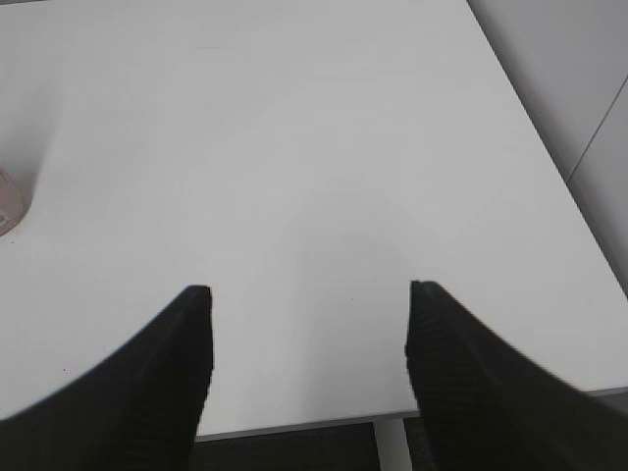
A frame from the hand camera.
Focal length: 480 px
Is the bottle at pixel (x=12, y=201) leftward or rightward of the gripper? left
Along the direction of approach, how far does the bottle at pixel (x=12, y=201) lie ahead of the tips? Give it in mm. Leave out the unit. 281
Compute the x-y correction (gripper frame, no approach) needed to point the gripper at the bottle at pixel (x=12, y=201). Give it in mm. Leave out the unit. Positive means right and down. -244, 82
